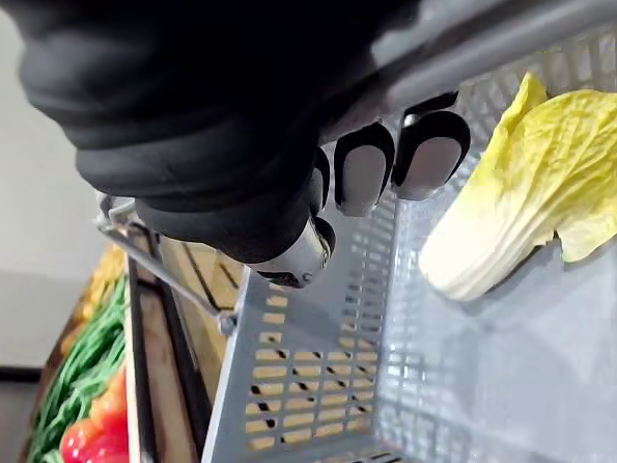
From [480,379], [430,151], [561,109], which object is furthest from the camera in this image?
[480,379]

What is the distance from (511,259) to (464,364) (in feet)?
0.358

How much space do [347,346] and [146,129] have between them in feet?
0.881

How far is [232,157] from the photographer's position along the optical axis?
55mm

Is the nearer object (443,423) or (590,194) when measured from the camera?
(590,194)

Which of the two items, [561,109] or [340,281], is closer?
[561,109]

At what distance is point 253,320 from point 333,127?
0.592ft

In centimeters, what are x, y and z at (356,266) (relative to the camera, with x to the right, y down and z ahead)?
(4.5, 3.3, 29.5)

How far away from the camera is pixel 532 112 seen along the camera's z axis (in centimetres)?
19.4

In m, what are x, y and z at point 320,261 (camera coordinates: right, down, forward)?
(0.005, 0.011, 0.115)

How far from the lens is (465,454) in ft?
0.762

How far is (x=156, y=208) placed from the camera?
2.72 inches

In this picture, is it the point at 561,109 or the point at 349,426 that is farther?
the point at 349,426

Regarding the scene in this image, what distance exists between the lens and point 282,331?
0.241 m

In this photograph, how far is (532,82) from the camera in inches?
7.71

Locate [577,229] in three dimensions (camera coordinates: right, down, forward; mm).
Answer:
(173, -1, 203)

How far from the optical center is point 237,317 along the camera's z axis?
216 millimetres

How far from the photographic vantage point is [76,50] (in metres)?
0.042

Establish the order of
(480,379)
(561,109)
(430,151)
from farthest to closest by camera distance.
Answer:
(480,379), (561,109), (430,151)

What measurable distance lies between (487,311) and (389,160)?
0.707 feet

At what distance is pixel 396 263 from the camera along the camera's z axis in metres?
0.321

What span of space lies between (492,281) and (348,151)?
0.623ft

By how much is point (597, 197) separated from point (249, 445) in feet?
0.907
